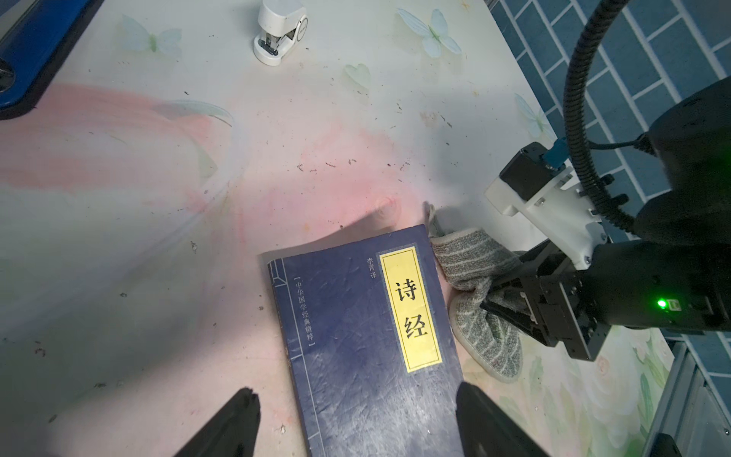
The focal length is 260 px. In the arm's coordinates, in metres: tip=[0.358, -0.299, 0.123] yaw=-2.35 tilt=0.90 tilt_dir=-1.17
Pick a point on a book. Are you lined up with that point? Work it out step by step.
Book: at (371, 353)
Spot straight below the gripper: (297, 366)
Offset right in the picture ≈ 0.053 m
Offset up in the picture ≈ 0.007 m
Picture right, in the arm's axes = (cos(yaw), sin(yaw)) = (cos(-2.35), sin(-2.35)) = (-0.703, -0.711)
Picture up, in the arm's axes = (-sin(yaw), cos(yaw)) = (0.711, -0.703)
Move = offset right × picture right + offset up × picture up = 0.053 × (-0.703, -0.711) + 0.007 × (0.711, -0.703) = (-0.032, -0.043) m
Goal = tip + move = (0.358, -0.299) + (-0.032, -0.043) = (0.326, -0.342) m
Distance to move = √((-0.032)² + (-0.043)²) = 0.054 m
Lined up (within 0.02 m)? 0.054 ≥ 0.02, so no
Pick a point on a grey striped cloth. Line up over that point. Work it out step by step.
Grey striped cloth: at (473, 259)
Spot straight below the gripper: (297, 366)
Offset right in the picture ≈ 0.156 m
Offset up in the picture ≈ 0.084 m
Picture right, in the arm's axes = (cos(yaw), sin(yaw)) = (cos(-2.35), sin(-2.35)) = (-0.703, -0.711)
Picture up, in the arm's axes = (-sin(yaw), cos(yaw)) = (0.711, -0.703)
Move = offset right × picture right + offset up × picture up = 0.156 × (-0.703, -0.711) + 0.084 × (0.711, -0.703) = (-0.050, -0.170) m
Goal = tip + move = (0.358, -0.299) + (-0.050, -0.170) = (0.308, -0.469) m
Distance to move = √((-0.050)² + (-0.170)²) = 0.177 m
Lined up before the move (within 0.02 m)? 0.177 ≥ 0.02, so no
